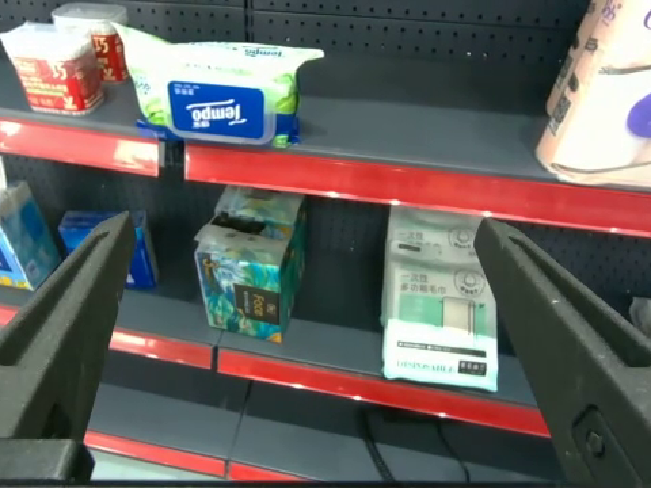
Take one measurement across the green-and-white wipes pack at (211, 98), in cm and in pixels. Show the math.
Actual size ~ 9.2 cm
Opposite edges: (206, 139), (218, 43)
Size in pixels = sqrt((218 - 206)**2 + (139 - 43)**2) = 97 px
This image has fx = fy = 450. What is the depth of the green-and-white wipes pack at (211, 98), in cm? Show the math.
Depth = focal length * actual size / size in pixels = 450 * 9.2 / 97 = 42.7 cm
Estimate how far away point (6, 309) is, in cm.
77.5
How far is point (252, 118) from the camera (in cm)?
44.2
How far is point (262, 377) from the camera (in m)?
0.730
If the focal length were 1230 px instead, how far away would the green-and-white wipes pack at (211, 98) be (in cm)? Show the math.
Depth = focal length * actual size / size in pixels = 1230 * 9.2 / 97 = 116.7 cm
